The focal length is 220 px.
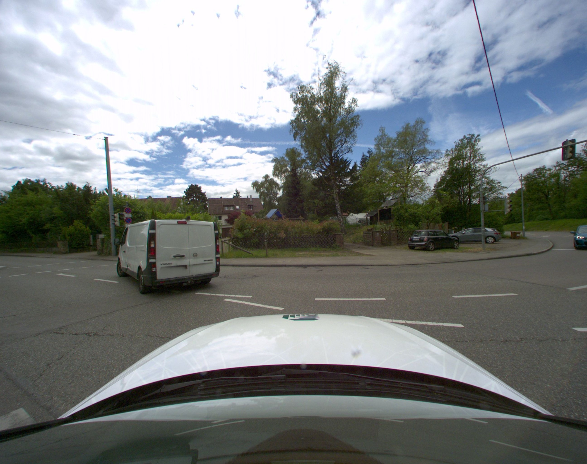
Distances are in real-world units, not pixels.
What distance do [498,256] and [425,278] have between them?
26.4 feet

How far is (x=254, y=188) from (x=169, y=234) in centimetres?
3730

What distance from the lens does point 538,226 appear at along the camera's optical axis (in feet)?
202

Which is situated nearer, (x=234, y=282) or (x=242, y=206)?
(x=234, y=282)

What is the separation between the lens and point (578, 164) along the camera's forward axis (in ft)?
181

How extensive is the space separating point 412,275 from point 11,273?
1717 cm

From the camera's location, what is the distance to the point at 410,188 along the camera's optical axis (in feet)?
83.1

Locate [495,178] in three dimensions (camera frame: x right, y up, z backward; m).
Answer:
(27.35, 7.17, -30.40)

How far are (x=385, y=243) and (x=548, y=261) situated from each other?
887 cm

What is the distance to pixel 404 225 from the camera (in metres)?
21.7

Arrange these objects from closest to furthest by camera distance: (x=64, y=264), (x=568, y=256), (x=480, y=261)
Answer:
1. (x=480, y=261)
2. (x=568, y=256)
3. (x=64, y=264)

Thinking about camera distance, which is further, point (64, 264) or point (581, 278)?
point (64, 264)

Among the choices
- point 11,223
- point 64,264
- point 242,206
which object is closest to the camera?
point 64,264

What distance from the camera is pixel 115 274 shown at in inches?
354

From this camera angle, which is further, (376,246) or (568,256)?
(376,246)

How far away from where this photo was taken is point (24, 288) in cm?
690

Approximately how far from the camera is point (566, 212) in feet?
183

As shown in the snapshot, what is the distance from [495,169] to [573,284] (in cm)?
3087

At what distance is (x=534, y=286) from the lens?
18.2 feet

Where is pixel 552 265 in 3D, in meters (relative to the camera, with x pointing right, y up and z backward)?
(10.05, -1.35, -8.64)

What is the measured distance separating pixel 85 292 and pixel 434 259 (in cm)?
1371

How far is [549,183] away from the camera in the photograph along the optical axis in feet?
202

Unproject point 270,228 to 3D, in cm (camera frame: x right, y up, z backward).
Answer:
(-187, 15, -1521)
